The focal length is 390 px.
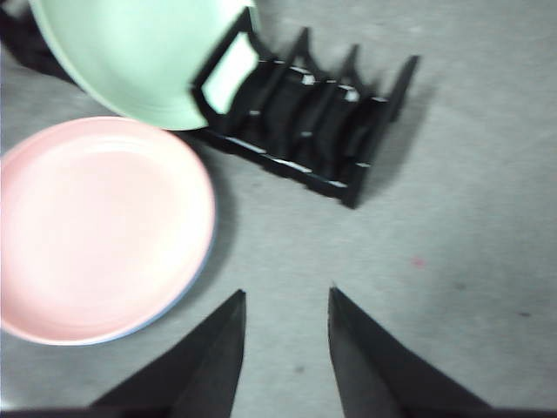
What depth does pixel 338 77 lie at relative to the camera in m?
0.323

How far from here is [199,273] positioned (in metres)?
0.341

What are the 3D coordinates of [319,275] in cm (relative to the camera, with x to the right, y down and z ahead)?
(3.0, 5.9, 33.7)

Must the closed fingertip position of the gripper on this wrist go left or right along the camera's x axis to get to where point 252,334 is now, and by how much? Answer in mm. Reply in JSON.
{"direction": "left", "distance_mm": 28}

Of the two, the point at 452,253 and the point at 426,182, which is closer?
the point at 452,253

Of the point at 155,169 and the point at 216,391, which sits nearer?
the point at 216,391

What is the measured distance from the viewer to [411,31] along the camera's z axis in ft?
1.446

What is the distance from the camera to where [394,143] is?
1.265 feet

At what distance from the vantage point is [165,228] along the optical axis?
351mm

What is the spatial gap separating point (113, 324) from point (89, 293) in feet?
0.129

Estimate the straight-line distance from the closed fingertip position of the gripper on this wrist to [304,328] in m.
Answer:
0.210

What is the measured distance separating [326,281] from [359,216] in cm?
6.8

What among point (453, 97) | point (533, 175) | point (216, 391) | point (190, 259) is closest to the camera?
point (216, 391)

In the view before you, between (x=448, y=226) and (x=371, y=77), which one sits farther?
(x=371, y=77)

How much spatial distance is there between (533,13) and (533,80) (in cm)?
10.0

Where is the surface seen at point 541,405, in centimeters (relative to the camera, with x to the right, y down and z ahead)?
(19.2, 14.8, 29.2)

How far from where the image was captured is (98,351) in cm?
32.0

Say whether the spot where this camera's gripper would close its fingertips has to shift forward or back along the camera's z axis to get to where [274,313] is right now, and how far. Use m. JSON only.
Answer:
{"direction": "forward", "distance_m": 0.203}

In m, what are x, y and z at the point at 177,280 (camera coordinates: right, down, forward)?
(-0.089, 0.061, 0.325)

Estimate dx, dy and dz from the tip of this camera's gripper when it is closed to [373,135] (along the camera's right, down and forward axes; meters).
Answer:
(0.067, -0.085, 0.178)

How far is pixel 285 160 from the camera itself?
355 millimetres

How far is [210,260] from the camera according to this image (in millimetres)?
346

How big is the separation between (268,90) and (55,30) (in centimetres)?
16.3

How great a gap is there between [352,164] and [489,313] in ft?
0.553

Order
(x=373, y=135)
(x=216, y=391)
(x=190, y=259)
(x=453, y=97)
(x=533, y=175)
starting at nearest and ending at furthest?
(x=216, y=391)
(x=373, y=135)
(x=190, y=259)
(x=533, y=175)
(x=453, y=97)

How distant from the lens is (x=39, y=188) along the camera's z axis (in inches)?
14.24

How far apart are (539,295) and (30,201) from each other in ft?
1.469
